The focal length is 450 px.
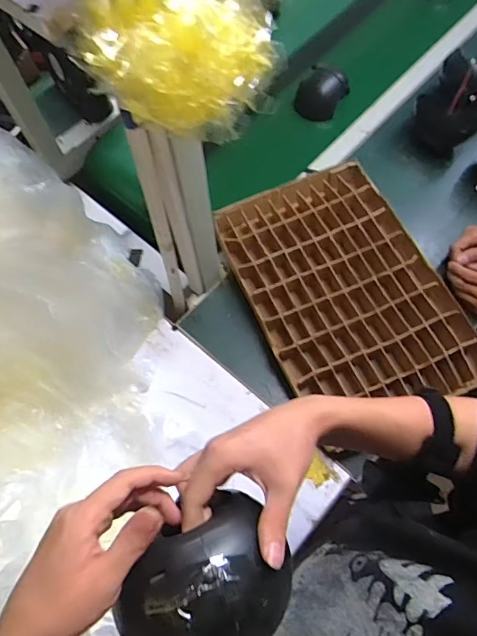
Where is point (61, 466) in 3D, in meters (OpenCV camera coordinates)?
(-0.247, 0.208, 0.622)

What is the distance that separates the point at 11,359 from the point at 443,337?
26.73 inches

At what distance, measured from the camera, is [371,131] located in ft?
3.08

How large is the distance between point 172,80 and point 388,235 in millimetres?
588

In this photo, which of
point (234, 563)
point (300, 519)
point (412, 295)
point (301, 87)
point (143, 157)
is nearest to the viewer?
point (234, 563)

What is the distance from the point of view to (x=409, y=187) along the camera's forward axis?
3.138 ft

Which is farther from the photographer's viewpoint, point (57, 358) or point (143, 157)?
point (57, 358)

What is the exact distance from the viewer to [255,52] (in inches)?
13.86

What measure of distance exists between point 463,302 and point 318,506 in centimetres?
42.8

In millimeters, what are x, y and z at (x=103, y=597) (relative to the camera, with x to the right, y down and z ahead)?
(-81, 168, 266)

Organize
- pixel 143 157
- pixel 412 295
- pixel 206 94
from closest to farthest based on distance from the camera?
pixel 206 94
pixel 143 157
pixel 412 295

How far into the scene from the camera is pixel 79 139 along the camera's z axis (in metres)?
0.97

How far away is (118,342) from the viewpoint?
2.382ft

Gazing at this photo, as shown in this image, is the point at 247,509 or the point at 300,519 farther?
the point at 300,519

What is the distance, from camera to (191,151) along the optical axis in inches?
20.06

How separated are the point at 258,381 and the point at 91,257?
13.79 inches

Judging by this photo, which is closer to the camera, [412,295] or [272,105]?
[412,295]

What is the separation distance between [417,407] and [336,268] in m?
0.44

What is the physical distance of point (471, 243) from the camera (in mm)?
782

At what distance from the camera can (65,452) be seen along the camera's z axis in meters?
0.64

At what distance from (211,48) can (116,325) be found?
49.4 centimetres

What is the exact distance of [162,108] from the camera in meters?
0.33

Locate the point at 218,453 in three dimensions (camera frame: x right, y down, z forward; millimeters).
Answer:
(-15, 101, 329)
